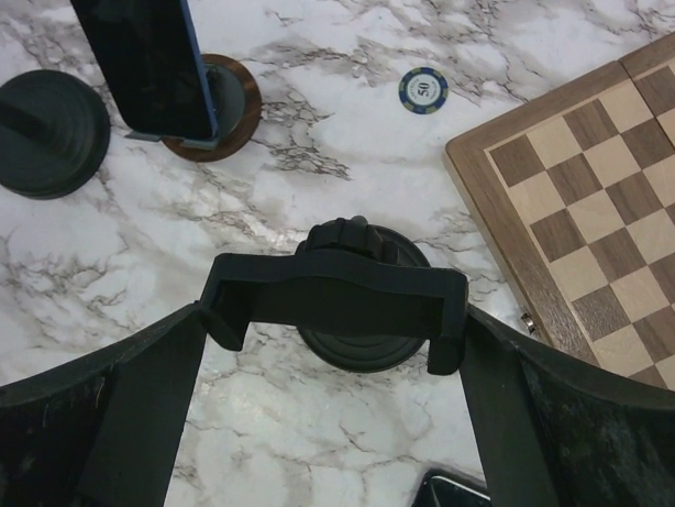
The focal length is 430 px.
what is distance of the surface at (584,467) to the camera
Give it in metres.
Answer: 0.065 metres
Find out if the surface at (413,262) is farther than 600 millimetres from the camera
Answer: no
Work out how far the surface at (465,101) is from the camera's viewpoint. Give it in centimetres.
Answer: 34.8 centimetres
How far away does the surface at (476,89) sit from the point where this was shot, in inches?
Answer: 13.7 inches
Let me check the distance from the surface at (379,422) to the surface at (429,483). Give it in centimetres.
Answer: 5.5 centimetres
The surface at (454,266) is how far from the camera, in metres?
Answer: 0.333 metres
